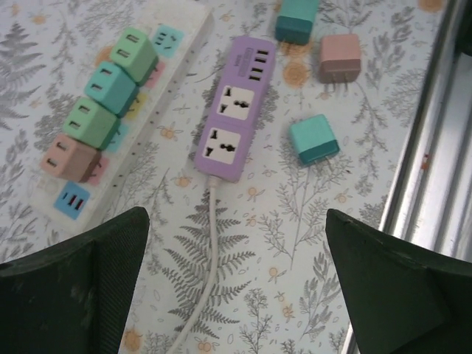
How far does the hand need to go straight ahead to be even with the rail at <436, 162> in cm?
Answer:
About 12.9 cm.
How far is the table cover at <281, 243> displaced sideways from the gripper fingers in cm?
Answer:
Right 5.0 cm.
Which is closer to your fingertips, the teal plug cube at <313, 138> or the white socket strip at <188, 26>?
Answer:
The teal plug cube.
Give the horizontal offset in the image from the fingertips to the rail at <436, 162>. Answer in cm.
Answer:
Right 21.3 cm.
